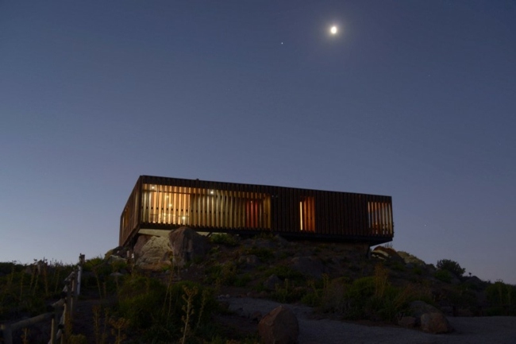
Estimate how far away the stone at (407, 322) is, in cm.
1112.5
